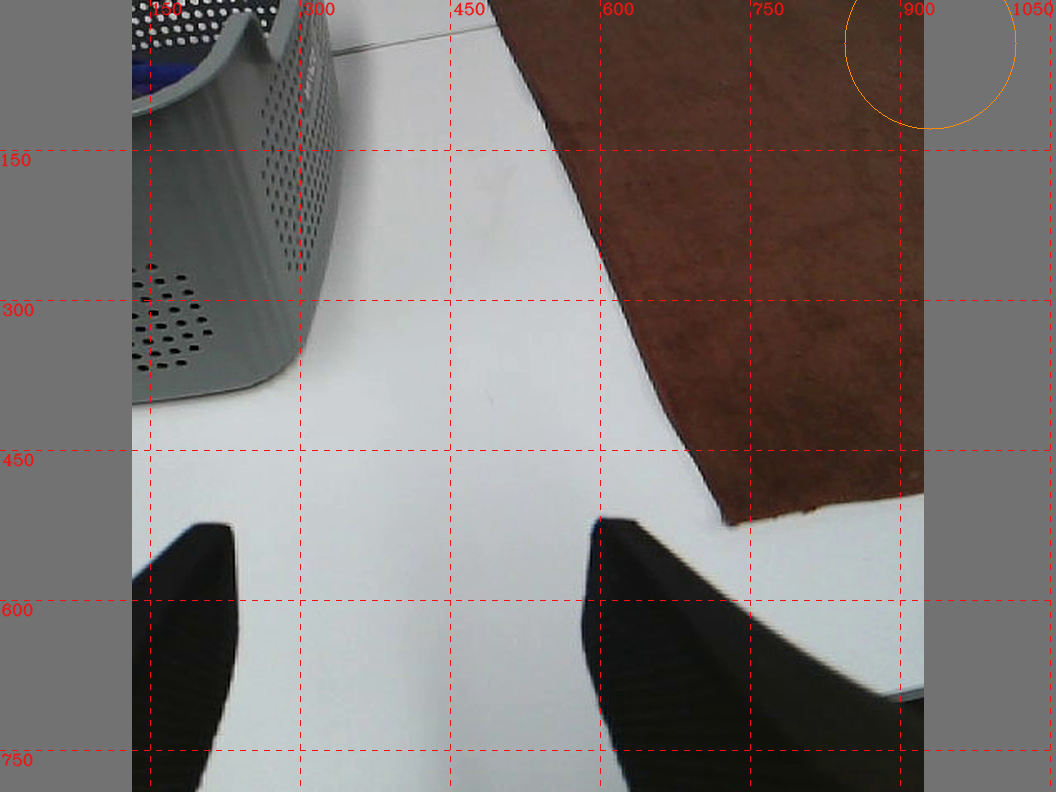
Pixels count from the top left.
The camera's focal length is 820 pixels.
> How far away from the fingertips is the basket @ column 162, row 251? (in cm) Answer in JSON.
{"estimate_cm": 29.7}
